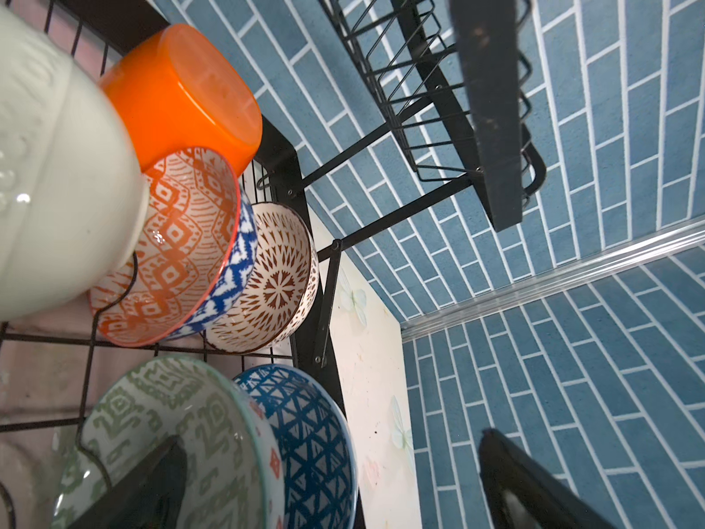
Prompt: To slide the blue zigzag bowl near (x=235, y=276) toward the centre of the photo, which side of it should you push on, left or right?
Response: left

Prompt: Which way, left or right, should the blue zigzag bowl near (x=235, y=276) be pushed, as seen from the camera, to bring it to the middle of the picture?
Response: right

